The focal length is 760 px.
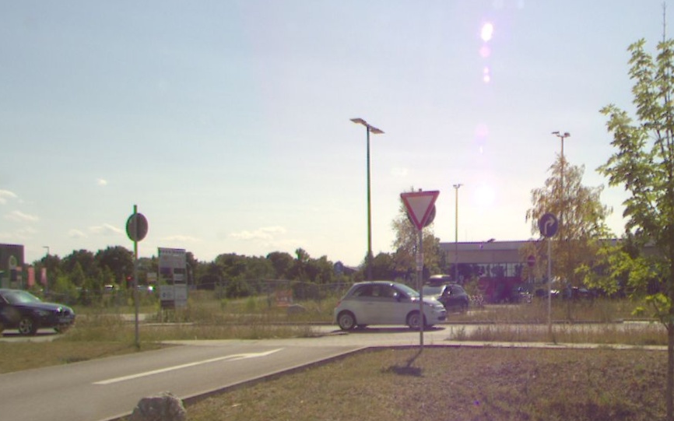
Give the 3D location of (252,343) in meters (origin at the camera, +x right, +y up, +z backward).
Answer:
(-1.83, -2.87, -17.38)

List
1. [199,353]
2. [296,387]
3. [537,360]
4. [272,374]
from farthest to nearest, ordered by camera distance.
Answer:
[199,353] → [537,360] → [272,374] → [296,387]

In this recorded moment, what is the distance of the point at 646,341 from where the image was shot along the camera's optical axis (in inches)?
606

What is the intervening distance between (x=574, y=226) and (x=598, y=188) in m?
3.02

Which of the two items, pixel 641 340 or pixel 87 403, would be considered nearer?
pixel 87 403

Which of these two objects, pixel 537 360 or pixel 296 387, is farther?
pixel 537 360

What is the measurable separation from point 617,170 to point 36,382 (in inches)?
339

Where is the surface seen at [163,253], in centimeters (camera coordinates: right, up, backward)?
(-826, -208, -3935)

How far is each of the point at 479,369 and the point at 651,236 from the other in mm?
4739

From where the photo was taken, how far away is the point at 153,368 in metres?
13.0

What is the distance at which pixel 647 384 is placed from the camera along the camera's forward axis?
11.0 meters

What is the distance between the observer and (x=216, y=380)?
11.5 metres

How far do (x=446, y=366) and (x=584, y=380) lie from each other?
2.21 meters

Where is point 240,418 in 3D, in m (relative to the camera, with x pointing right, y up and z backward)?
(-1.03, -2.19, -8.50)

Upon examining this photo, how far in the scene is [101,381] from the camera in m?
11.6

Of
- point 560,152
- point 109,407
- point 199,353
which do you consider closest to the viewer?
point 109,407

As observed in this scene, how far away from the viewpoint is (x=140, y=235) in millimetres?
17511

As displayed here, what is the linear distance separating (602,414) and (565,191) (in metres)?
30.4

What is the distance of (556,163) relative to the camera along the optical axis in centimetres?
3992

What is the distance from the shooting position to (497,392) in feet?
36.3

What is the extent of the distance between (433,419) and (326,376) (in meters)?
2.23

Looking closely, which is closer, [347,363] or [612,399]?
[612,399]

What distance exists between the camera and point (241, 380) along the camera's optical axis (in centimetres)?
1120
